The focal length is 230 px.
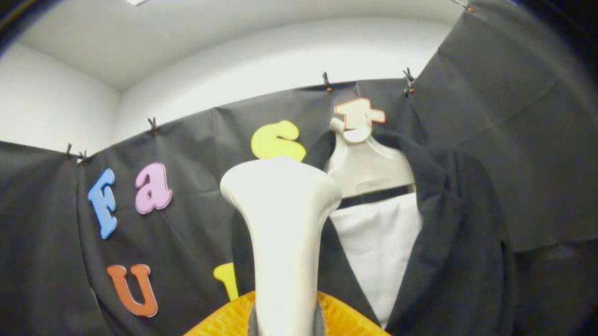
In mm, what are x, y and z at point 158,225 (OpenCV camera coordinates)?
(-537, 233, 720)

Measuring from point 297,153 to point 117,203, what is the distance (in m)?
0.812

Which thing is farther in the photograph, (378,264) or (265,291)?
(378,264)

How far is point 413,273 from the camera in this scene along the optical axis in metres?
0.209

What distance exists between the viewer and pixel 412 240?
0.237 metres

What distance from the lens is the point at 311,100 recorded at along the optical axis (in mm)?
880

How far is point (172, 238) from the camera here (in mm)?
704

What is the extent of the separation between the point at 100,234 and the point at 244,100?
0.961m

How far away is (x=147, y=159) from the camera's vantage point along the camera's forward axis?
81.1 centimetres

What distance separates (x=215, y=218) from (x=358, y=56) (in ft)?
3.563

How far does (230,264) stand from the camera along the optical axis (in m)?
0.664

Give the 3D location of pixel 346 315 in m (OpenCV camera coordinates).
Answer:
(0.026, 0.085, 0.091)

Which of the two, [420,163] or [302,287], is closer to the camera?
[302,287]

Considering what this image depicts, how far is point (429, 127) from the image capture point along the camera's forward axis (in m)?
0.758

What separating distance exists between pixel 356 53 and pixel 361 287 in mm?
1200

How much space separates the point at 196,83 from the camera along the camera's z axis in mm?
1036

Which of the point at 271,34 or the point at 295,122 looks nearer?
the point at 295,122
